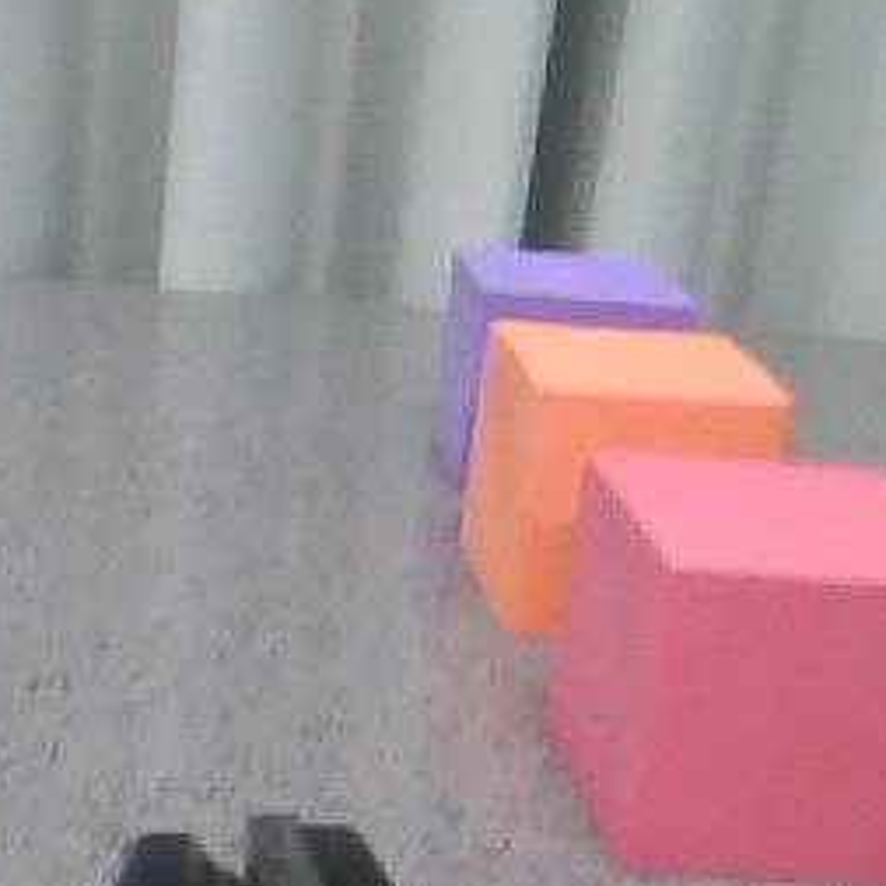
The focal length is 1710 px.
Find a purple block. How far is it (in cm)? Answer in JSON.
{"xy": [590, 288], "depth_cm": 48.6}
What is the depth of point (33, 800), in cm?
31.1
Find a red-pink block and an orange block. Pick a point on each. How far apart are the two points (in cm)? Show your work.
Red-pink block: at (782, 656), depth ≈ 29.0 cm
Orange block: at (572, 393), depth ≈ 37.7 cm
Gap in the image plane ≈ 5.5 cm
Depth gap = 37.7 − 29.0 = 8.7 cm
Straight-line distance = √(gap in the image plane² + depth gap²) = √(5.5² + 8.7²) = 10.3 cm
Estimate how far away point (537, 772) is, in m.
0.337
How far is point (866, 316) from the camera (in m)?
0.743
